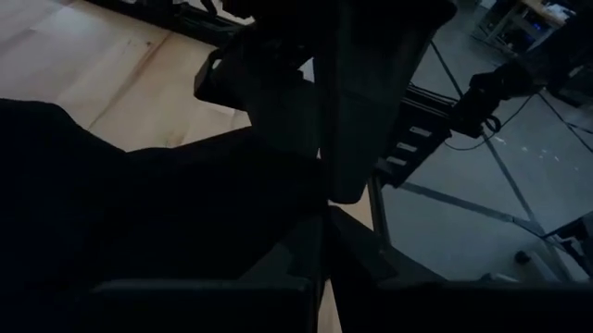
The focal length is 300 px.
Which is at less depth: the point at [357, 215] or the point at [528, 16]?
The point at [357, 215].
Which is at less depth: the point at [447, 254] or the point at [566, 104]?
The point at [447, 254].
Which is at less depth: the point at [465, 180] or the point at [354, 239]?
The point at [354, 239].
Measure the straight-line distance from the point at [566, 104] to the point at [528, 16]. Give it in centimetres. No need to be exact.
Around 134 cm.
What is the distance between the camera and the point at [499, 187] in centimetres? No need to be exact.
Around 217 cm.
